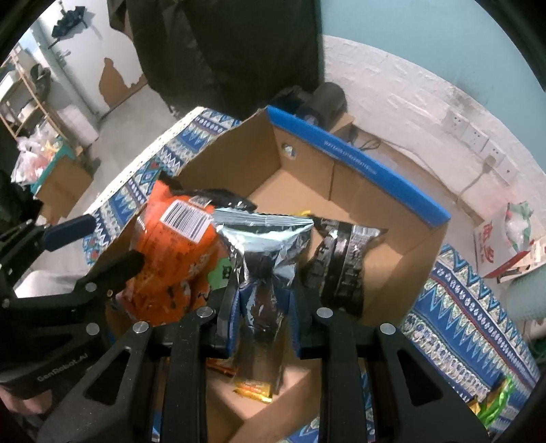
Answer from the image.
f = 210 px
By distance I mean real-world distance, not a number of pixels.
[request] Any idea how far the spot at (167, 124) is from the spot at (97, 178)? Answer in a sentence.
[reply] As the crow flies, the spot at (167, 124) to the spot at (97, 178) is 23.5 inches.
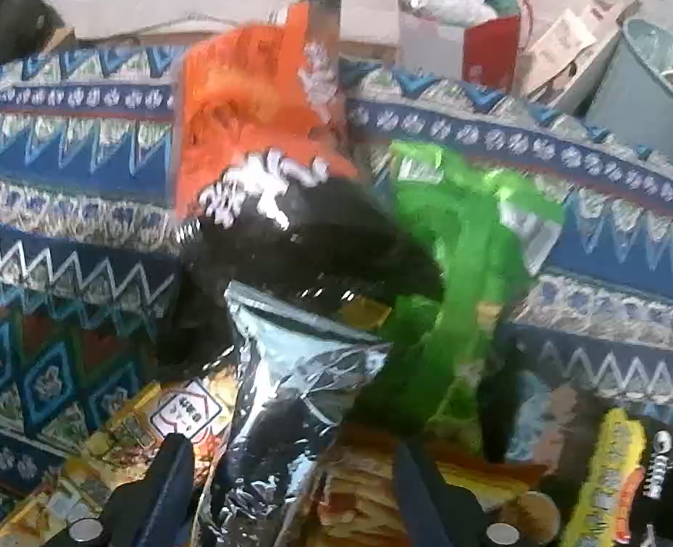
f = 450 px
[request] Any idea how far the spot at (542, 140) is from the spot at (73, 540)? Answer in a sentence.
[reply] As the crow flies, the spot at (542, 140) to the spot at (73, 540) is 10.0 inches.
